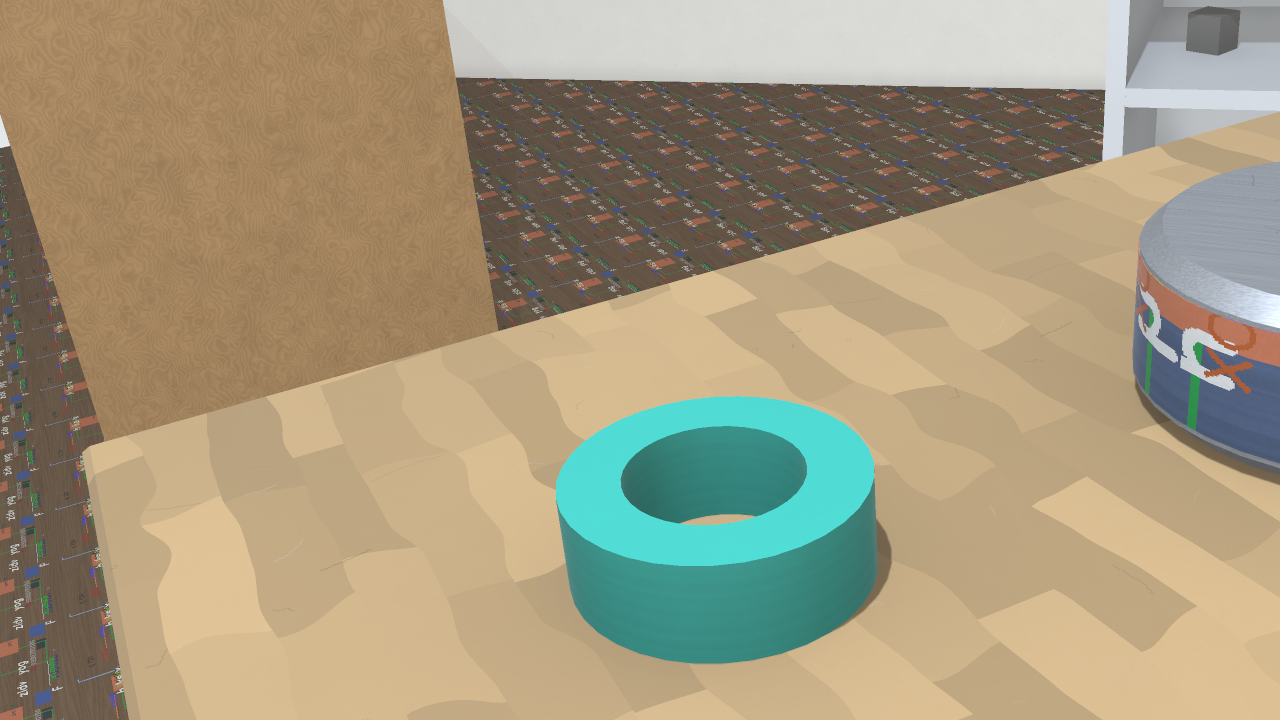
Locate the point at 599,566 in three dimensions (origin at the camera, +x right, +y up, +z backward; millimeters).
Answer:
(-7, -33, -225)

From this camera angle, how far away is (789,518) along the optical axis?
0.225 meters

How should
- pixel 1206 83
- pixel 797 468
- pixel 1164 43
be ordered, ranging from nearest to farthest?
1. pixel 797 468
2. pixel 1206 83
3. pixel 1164 43

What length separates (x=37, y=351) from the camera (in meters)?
2.718

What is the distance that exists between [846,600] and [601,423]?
86 millimetres

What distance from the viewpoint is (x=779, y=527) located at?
22.3cm

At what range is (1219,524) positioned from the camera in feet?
0.796

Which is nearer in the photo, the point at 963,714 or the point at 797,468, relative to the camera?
the point at 963,714

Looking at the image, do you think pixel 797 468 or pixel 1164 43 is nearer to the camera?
pixel 797 468

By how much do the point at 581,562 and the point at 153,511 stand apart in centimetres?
10.5

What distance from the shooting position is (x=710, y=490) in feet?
0.852

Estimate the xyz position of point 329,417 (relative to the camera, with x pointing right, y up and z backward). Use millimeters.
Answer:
(-70, -13, -314)

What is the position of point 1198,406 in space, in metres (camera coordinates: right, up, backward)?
(0.103, -0.009, -0.259)

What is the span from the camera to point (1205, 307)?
0.250m

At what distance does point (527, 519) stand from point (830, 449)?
2.45 inches

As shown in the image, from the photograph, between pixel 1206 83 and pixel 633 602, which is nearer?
pixel 633 602

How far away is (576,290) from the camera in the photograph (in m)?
2.703

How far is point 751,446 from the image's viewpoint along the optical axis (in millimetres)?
253

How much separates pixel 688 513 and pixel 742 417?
0.84 inches

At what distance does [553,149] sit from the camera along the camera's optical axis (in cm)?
350.8

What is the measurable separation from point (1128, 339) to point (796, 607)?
126 mm

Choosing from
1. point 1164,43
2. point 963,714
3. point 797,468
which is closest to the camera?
point 963,714

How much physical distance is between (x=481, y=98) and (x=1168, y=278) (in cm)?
385.4
